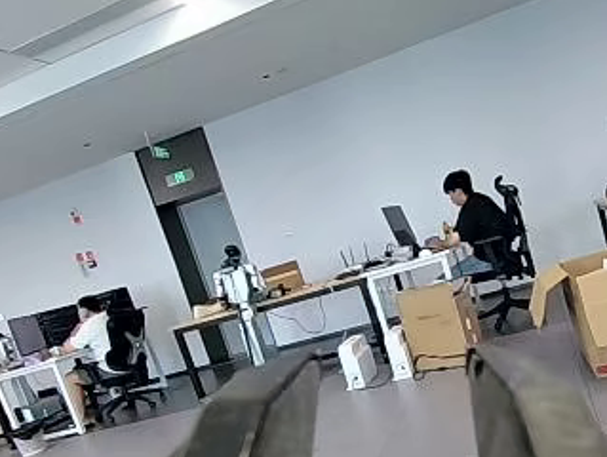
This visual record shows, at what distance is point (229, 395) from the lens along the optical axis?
0.079m

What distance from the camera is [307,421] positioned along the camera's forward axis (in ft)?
0.289

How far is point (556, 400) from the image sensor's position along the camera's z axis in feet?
0.218

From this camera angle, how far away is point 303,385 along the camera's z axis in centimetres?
8.7

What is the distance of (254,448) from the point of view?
0.071m

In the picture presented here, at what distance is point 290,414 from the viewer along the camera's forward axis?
0.081m
